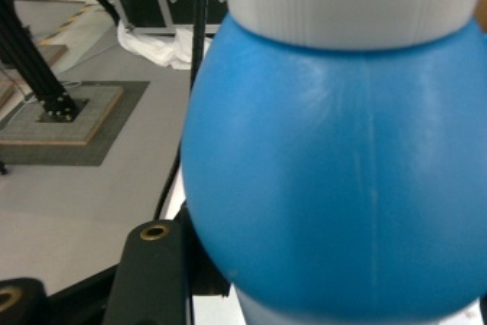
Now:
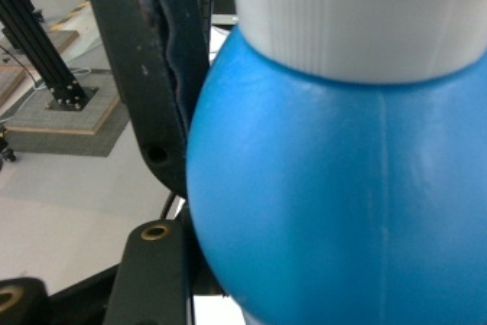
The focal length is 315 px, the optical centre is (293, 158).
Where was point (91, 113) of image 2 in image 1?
[83, 124]
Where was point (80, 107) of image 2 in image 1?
[71, 118]
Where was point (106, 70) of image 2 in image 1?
[96, 81]
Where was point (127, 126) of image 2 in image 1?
[120, 135]
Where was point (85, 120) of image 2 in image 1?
[77, 131]
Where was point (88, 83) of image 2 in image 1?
[79, 94]
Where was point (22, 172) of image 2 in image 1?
[13, 185]
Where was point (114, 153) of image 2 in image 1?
[107, 162]
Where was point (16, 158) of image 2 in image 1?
[7, 171]
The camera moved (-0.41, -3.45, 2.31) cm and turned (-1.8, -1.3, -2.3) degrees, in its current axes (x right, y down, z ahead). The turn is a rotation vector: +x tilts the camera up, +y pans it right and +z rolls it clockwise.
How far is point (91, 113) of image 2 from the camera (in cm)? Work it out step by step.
In image 1: (83, 124)
Lens distortion: small
Without the rotation = (83, 124) rotated by (1.8, 1.3, 2.3) degrees = (94, 106)
Shift in y = 106 − 113 = -7 px, too small to triangulate
Depth ≈ 143.2 cm
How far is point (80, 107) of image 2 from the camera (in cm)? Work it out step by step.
In image 1: (71, 118)
Lens distortion: small
Without the rotation = (71, 118) rotated by (1.8, 1.3, 2.3) degrees = (82, 100)
Shift in y = 100 − 107 = -7 px, too small to triangulate
Depth ≈ 145.5 cm
